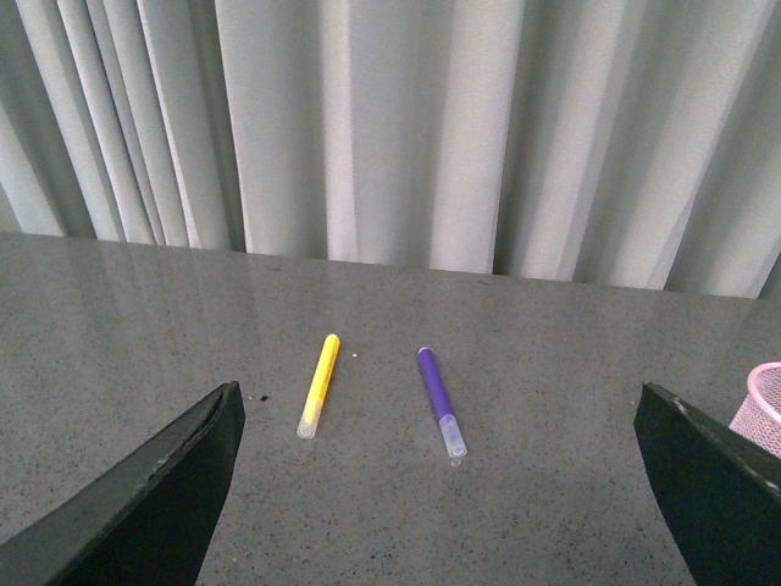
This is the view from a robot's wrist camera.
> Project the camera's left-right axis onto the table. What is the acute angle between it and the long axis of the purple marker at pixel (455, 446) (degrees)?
80
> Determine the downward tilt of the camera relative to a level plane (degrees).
30
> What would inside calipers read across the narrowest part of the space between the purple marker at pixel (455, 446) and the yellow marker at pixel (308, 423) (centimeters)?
8.2
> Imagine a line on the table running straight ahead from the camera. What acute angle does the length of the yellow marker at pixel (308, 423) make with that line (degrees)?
4
